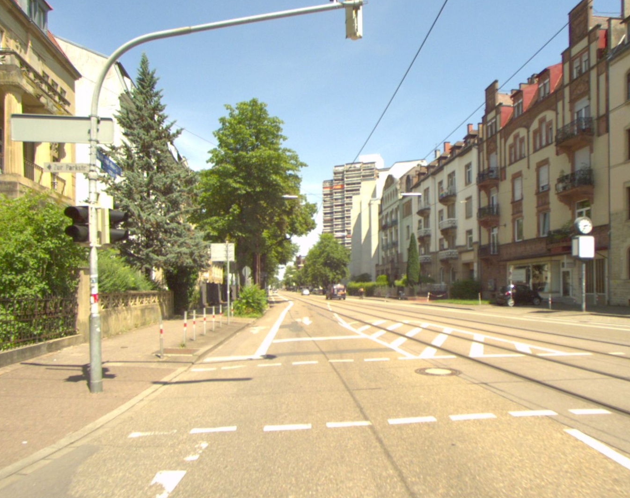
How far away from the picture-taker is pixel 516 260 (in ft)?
115

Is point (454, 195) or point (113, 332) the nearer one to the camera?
point (113, 332)

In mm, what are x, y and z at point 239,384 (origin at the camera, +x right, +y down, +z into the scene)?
(-1354, 2460, 7499)

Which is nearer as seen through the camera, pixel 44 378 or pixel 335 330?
pixel 44 378

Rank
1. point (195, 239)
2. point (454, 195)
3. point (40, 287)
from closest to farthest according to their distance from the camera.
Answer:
1. point (40, 287)
2. point (195, 239)
3. point (454, 195)

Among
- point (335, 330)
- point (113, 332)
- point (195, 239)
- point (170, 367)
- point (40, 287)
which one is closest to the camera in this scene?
point (170, 367)

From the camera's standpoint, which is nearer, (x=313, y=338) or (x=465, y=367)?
(x=465, y=367)

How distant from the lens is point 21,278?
9406 mm

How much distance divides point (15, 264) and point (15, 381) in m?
3.34

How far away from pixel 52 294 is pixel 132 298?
17.0 feet

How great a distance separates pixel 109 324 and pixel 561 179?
102 feet

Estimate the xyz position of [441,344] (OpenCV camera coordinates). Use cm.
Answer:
(361, 274, 1185)

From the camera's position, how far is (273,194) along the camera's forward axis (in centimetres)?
2530

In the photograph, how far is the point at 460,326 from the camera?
56.6 feet

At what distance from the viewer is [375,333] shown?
15.0m

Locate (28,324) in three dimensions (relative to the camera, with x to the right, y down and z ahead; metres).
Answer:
(-6.42, 1.73, 9.51)

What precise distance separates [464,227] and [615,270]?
21.3m

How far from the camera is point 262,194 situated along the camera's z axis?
1025 inches

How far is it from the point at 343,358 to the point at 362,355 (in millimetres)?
631

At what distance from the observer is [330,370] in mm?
8615

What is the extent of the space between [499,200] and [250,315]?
2699 cm

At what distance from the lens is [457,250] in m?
47.5

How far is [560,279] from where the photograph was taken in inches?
1241
